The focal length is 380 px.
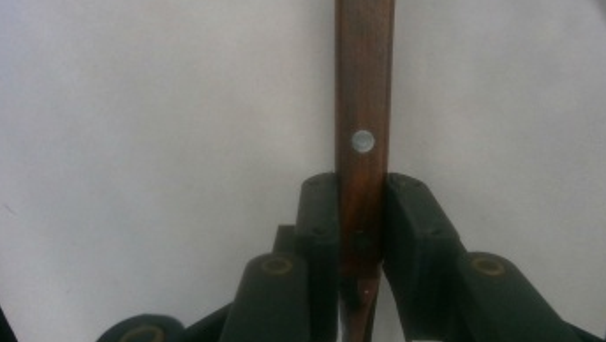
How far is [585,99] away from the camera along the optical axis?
0.117m

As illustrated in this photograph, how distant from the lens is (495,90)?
0.121m

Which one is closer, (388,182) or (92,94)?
(388,182)

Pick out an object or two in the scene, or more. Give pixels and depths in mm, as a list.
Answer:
- fork (363, 99): 81 mm

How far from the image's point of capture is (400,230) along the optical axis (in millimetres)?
77

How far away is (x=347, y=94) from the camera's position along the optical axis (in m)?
0.081

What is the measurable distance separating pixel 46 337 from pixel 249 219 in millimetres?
80

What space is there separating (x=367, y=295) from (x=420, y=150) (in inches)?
2.07

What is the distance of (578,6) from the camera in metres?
0.120

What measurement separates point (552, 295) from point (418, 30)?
9.5 cm

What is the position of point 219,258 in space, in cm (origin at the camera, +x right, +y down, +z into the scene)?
(-2.7, 2.9, 12.8)

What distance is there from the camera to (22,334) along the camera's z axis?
0.134m

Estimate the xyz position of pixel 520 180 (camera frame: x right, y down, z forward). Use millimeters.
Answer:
(70, 3, 118)

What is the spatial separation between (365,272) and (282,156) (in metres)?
0.052

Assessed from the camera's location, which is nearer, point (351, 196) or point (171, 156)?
point (351, 196)

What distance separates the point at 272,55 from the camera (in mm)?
131

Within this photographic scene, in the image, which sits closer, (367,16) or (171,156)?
(367,16)

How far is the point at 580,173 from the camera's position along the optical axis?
0.116 metres
